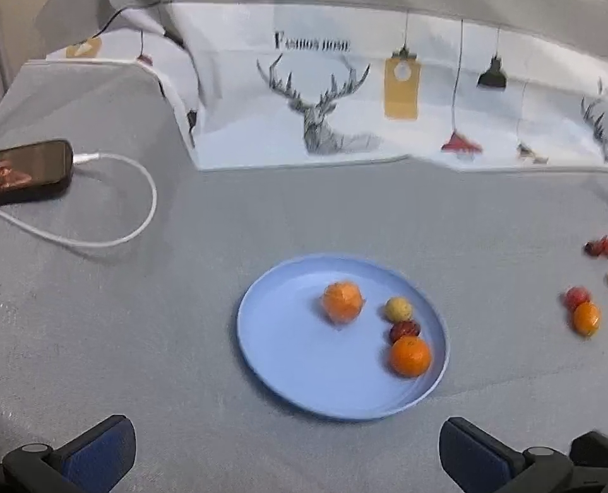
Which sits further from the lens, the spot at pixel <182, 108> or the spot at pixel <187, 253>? the spot at pixel <182, 108>
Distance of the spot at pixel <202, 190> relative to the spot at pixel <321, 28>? 13 inches
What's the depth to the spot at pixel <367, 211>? 24 inches
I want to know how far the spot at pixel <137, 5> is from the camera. 26 inches
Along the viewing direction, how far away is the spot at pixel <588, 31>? 27 inches
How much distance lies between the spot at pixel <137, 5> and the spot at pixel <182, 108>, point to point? 9 inches
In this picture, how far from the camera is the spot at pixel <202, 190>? 23 inches
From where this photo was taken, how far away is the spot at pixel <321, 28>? 28 inches
